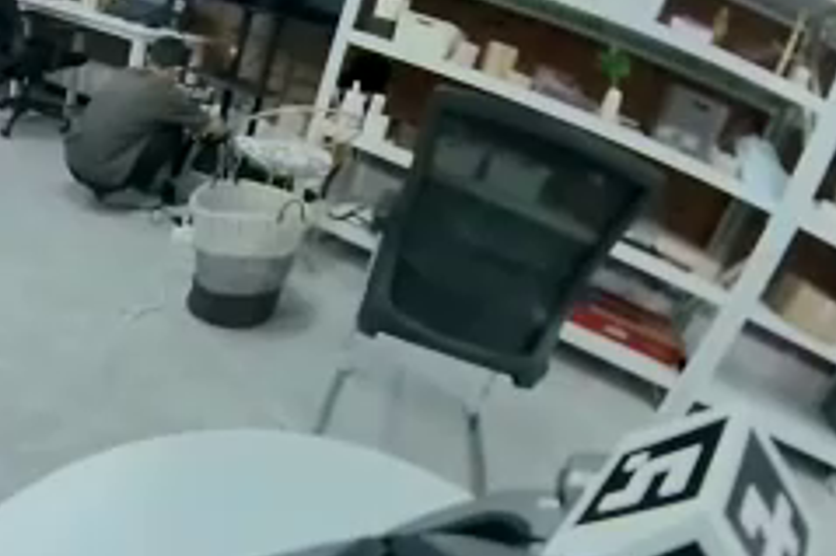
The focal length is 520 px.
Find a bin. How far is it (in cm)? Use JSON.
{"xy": [243, 253], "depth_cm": 155.5}
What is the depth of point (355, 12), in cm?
203.2
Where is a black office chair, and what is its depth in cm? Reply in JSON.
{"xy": [487, 253], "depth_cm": 108.0}
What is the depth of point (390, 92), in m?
2.473
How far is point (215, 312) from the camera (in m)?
1.643
